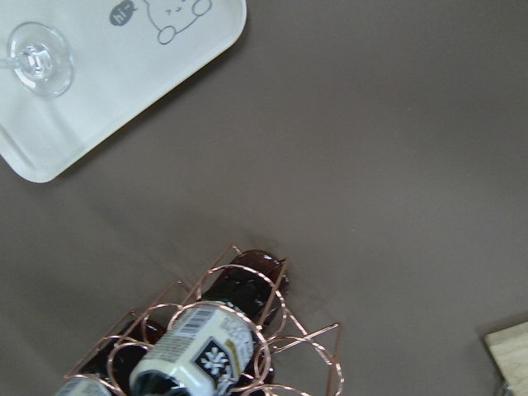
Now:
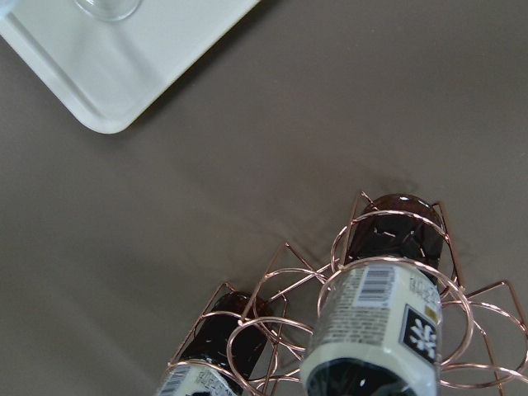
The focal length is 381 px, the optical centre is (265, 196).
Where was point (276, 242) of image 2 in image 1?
[172, 279]
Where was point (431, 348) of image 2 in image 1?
[217, 367]
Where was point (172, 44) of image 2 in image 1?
[92, 120]
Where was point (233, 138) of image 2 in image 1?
[138, 194]
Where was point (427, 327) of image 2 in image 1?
[221, 354]
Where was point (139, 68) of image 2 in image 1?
[66, 134]
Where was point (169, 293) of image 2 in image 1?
[84, 315]
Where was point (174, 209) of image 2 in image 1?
[90, 246]
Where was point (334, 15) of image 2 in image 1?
[213, 114]
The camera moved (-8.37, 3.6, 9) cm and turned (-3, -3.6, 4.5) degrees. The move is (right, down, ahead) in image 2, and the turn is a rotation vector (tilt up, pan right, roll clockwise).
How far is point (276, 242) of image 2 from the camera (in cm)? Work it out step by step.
In image 1: (172, 279)
Lens distortion: small
Without the rotation = (172, 279) rotated by (3, 3.6, -4.5) degrees = (204, 263)
Shift in x = 204 - 276 = -72 px
Pixels from centre = 204 - 265 = -61 px
Depth = (focal length * move right - pixels from centre * move ahead) / shift = (381 * (-8.37) - (-61) * 9) / (-72) = (-3188.97 - (-549)) / (-72) = -2639.97 / (-72) = 36.7 cm
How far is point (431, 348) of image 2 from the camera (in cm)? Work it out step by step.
In image 1: (217, 367)
Lens distortion: small
Without the rotation = (217, 367) rotated by (3, 3.6, -4.5) degrees = (254, 345)
Shift in x = 254 - 431 = -177 px
Pixels from centre = 254 - 265 = -11 px
Depth = (focal length * move right - pixels from centre * move ahead) / shift = (381 * (-8.37) - (-11) * 9) / (-177) = (-3188.97 - (-99)) / (-177) = -3089.97 / (-177) = 17.5 cm
